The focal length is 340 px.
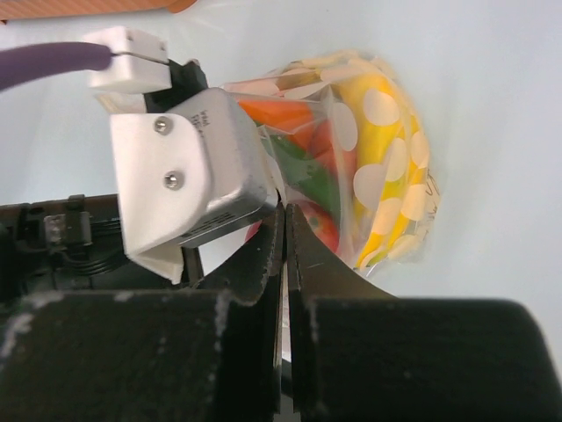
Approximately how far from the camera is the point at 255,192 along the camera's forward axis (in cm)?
12.4

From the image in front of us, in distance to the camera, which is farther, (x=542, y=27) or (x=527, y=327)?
(x=542, y=27)

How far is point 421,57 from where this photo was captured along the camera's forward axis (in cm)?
34.7

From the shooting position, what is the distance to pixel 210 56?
39.6cm

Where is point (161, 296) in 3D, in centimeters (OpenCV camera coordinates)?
(-1.4, 0.9, 3.8)

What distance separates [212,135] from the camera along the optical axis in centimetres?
11.8

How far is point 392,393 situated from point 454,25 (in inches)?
16.03

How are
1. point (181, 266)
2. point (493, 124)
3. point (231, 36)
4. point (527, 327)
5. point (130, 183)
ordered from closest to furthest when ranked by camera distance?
1. point (527, 327)
2. point (130, 183)
3. point (181, 266)
4. point (493, 124)
5. point (231, 36)

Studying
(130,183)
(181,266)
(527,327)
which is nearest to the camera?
(527,327)

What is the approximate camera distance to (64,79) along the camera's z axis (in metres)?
0.438

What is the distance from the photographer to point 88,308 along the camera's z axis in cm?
3.7

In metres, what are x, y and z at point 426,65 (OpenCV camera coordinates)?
(0.143, -0.150, 0.345)

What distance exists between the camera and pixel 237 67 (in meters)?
0.388

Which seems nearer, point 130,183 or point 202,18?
point 130,183

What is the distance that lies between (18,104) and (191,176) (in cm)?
48.8

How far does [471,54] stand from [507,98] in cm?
5.6

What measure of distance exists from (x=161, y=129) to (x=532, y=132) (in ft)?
1.132

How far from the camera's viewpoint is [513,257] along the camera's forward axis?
1.014 feet

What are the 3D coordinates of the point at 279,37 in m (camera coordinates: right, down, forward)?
(-0.006, -0.196, 0.381)

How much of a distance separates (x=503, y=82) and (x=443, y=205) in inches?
5.25

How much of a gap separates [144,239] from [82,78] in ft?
1.379

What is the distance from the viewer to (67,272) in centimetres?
15.4

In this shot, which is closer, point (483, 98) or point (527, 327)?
point (527, 327)
